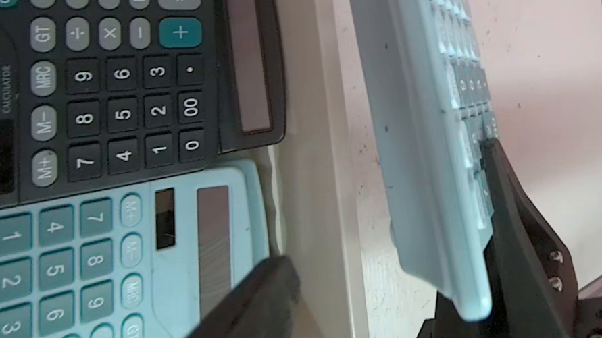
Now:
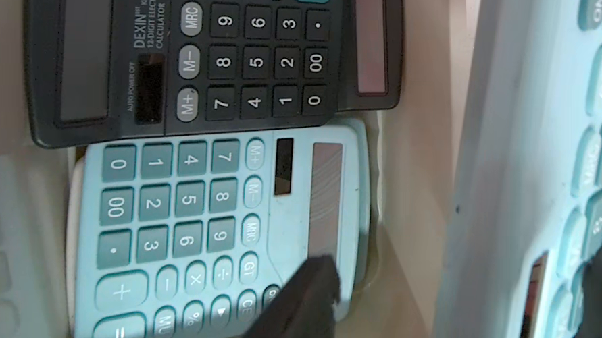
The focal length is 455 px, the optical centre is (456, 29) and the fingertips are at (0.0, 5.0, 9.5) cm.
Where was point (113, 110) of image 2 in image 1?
out of view
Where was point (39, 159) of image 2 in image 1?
out of view
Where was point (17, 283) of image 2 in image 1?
out of view
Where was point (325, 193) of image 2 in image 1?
[214, 239]
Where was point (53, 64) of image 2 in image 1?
out of view
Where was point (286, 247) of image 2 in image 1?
[175, 301]
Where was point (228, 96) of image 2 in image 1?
[93, 153]
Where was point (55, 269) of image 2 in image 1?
out of view
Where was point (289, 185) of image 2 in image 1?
[173, 237]
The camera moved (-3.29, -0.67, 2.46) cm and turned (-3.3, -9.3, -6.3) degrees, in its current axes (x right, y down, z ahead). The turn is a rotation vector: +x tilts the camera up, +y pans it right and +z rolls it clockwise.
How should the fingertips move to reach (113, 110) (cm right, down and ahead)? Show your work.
Match in image 1: out of view, so can't triangulate
Depth by eye ≈ 22.8 cm
Right of the camera ≈ -17.3 cm
Down from the camera ≈ 3.8 cm
From the fingertips = (right, down, depth) − fingertips = (-17.3, 3.8, 22.8) − (0.0, 5.0, 9.5) = (-17.3, -1.2, 13.3) cm
Between the fingers? no
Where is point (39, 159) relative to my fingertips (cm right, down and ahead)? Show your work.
Match in image 1: out of view, so can't triangulate
Depth by eye ≈ 21.2 cm
Right of the camera ≈ -19.5 cm
Down from the camera ≈ 5.7 cm
From the fingertips = (right, down, depth) − fingertips = (-19.5, 5.7, 21.2) − (0.0, 5.0, 9.5) = (-19.5, 0.7, 11.7) cm
Between the fingers? no
